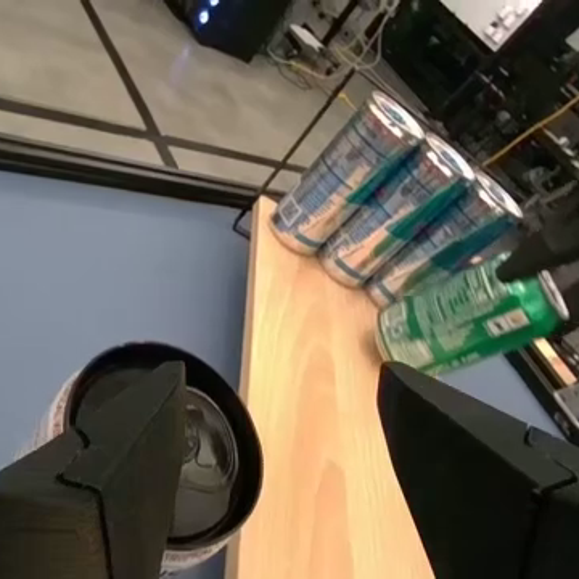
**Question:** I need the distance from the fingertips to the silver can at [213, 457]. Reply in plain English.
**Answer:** 0.033 metres.

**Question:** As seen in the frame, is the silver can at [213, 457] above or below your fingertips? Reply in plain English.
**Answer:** The silver can at [213, 457] appears below the fingertips in the frame.

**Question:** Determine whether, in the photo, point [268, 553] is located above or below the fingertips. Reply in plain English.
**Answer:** In the photo, point [268, 553] is below the fingertips.

